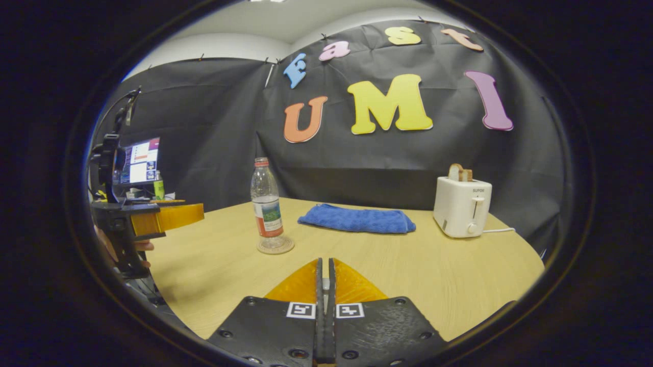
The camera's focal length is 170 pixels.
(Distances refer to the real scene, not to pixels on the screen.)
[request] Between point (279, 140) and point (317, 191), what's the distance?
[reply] 45.9 cm
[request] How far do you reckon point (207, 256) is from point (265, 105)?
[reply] 119.8 cm
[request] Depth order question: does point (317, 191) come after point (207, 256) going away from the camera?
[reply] yep
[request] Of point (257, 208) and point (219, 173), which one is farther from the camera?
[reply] point (219, 173)
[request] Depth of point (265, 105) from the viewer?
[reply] 104.0 cm
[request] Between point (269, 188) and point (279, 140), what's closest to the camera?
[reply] point (269, 188)
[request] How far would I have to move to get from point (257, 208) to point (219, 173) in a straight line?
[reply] 85.1 cm
